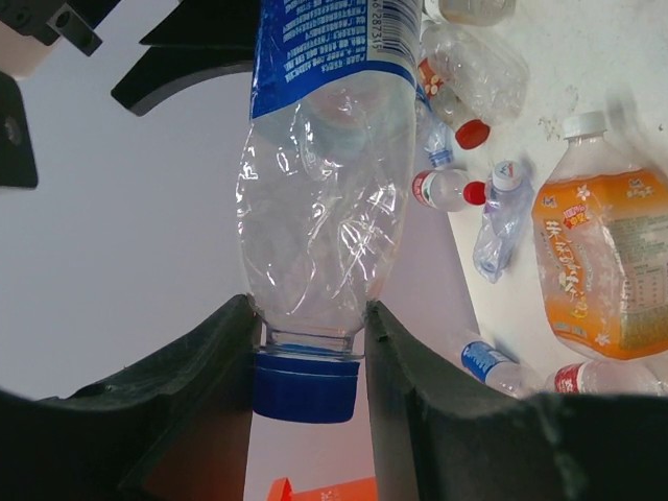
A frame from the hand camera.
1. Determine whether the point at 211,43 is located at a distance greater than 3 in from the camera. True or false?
True
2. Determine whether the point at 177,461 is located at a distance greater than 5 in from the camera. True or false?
False
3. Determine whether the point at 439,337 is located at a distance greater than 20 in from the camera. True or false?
True
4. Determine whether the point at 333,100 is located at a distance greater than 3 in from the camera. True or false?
True
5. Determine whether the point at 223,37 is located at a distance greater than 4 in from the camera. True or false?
True
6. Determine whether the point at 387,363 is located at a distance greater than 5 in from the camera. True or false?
False
